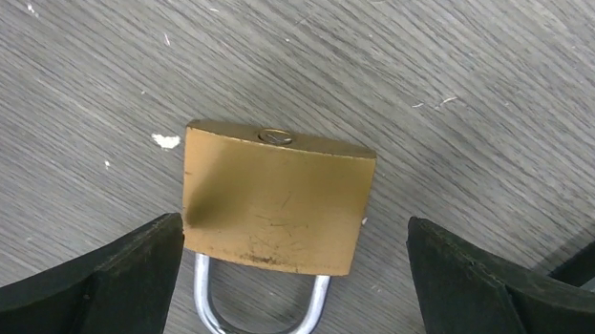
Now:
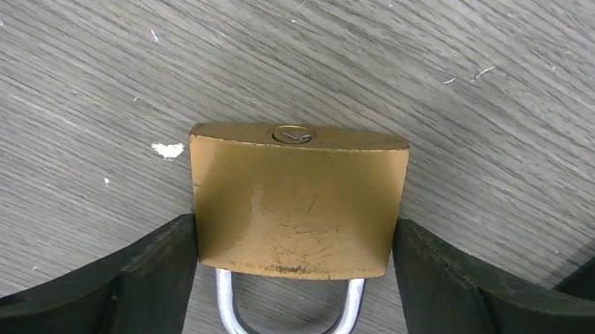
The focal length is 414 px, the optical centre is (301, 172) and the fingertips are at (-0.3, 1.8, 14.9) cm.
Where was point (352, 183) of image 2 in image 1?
[324, 183]
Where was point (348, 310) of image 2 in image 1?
[312, 307]
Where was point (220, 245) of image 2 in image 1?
[201, 231]
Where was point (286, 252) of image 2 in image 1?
[259, 242]
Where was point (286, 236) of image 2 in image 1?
[262, 227]
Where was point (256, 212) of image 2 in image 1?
[236, 202]
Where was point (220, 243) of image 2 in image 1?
[201, 229]
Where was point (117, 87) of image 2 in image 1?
[129, 80]
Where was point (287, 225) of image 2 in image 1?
[263, 217]
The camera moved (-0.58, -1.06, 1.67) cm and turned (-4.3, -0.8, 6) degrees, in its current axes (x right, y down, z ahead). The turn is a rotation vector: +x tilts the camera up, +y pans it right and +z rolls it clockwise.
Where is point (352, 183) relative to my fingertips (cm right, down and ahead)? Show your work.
Same point in image 1: (324, 183)
Lens distortion: small
With the camera's turn undone = (324, 183) rotated by (4.3, 0.8, -6) degrees = (329, 149)
Shift in y = 149 - 183 = -34 px
Pixels from centre = 149 - 172 = -23 px
Depth = (focal length · move down - pixels from centre · move ahead) / shift = (414 · (-1.06) - (-23) · 1.67) / (-34) = (-438.84 - (-38.41)) / (-34) = -400.43 / (-34) = 11.8 cm
Right of the camera = (x - centre x) · depth / focal length = (352 - 301) · 11.8 / 414 = 1.5 cm
Down from the camera = (y - centre y) · depth / focal length = (183 - 172) · 11.8 / 414 = 0.3 cm
Offset = (right, down, depth) - fingertips = (1.5, 0.3, 11.8) - (-0.3, 1.8, 14.9) = (1.8, -1.5, -3.1) cm
Is that point where the fingertips would close? no
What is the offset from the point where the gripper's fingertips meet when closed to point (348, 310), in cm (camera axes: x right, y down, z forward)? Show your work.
Same point in image 1: (312, 307)
Lens distortion: small
With the camera's turn undone = (312, 307) rotated by (4.3, 0.8, -6) degrees = (330, 271)
Shift in y = 271 - 310 = -39 px
Pixels from centre = 271 - 172 = 99 px
Depth = (focal length · move down - pixels from centre · move ahead) / shift = (414 · (-1.06) - 99 · 1.67) / (-39) = (-438.84 - 165.33) / (-39) = -604.17 / (-39) = 15.5 cm
Right of the camera = (x - centre x) · depth / focal length = (348 - 301) · 15.5 / 414 = 1.8 cm
Down from the camera = (y - centre y) · depth / focal length = (310 - 172) · 15.5 / 414 = 5.2 cm
Offset = (right, down, depth) - fingertips = (1.8, 5.2, 15.5) - (-0.3, 1.8, 14.9) = (2.1, 3.4, 0.6) cm
Is that point where the fingertips would close? no
